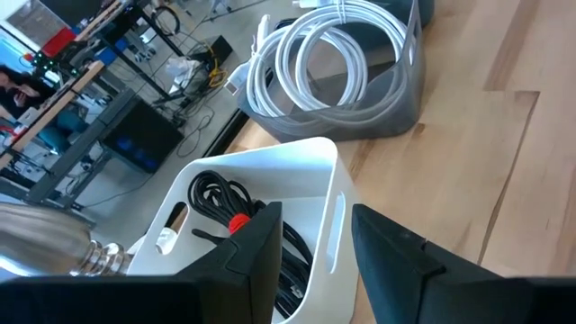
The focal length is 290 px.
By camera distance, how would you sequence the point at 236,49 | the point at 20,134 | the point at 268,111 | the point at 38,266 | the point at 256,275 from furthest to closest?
the point at 236,49, the point at 20,134, the point at 268,111, the point at 38,266, the point at 256,275

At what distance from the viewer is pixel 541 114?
23.0cm

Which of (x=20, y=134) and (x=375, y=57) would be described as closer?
(x=375, y=57)

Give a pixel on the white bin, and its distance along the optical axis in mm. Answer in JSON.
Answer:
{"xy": [269, 180], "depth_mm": 304}

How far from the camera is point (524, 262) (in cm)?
18.5

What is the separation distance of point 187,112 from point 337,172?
3005 millimetres

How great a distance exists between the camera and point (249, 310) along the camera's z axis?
0.062 meters

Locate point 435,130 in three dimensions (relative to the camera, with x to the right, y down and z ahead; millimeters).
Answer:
(137, -32, 275)

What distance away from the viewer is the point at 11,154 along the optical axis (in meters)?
2.115

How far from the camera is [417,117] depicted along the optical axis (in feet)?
0.955

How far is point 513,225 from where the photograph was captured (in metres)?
0.199

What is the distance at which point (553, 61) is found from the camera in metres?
0.250

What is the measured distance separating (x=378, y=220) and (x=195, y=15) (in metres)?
5.259

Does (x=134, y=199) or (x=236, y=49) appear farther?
(x=236, y=49)

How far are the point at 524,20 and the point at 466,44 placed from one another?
0.052m

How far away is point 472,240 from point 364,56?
9.96 inches

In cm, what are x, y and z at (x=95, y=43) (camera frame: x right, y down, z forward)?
(-185.3, -115.0, 274.1)

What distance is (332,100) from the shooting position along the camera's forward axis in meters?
0.383
